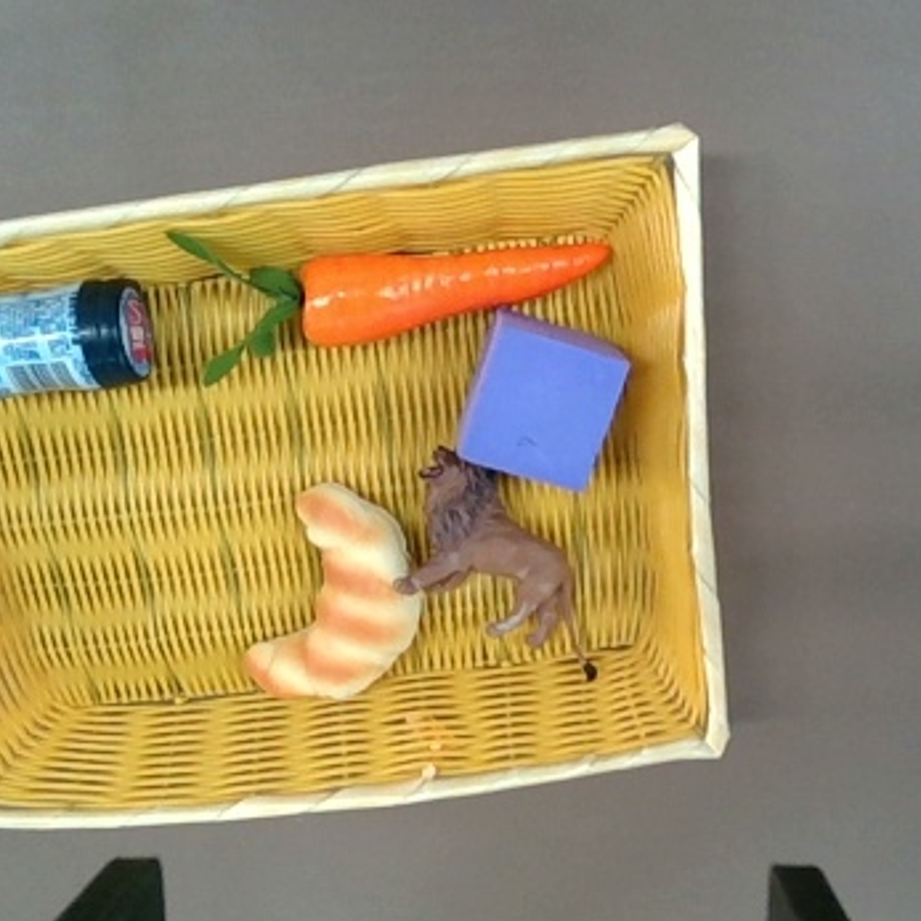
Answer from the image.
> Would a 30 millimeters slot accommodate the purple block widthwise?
no
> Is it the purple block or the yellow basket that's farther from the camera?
yellow basket
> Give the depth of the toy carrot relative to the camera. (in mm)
454
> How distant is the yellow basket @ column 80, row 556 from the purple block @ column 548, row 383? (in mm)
263
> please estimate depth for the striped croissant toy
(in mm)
507
